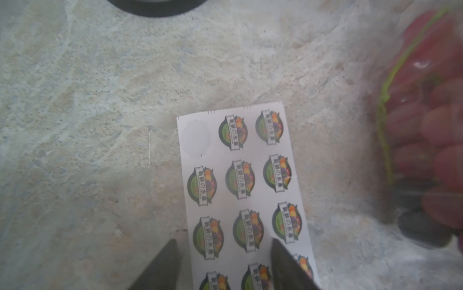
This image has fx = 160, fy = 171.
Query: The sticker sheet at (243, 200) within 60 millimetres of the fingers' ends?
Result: yep
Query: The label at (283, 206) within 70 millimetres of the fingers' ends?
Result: yep
